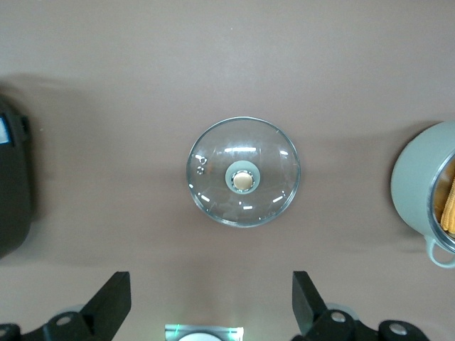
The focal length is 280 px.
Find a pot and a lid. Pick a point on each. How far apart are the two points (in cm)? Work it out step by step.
Pot: pixel (415, 185), depth ≈ 48.7 cm
Lid: pixel (213, 192), depth ≈ 59.3 cm
Gap in the image plane ≈ 36.7 cm
Depth gap = 59.3 - 48.7 = 10.6 cm
Distance = √(gap in the image plane² + depth gap²) = √(36.7² + 10.6²) = 38.2 cm
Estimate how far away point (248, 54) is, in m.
0.526
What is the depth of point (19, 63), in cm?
53.6
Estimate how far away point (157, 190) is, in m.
0.594
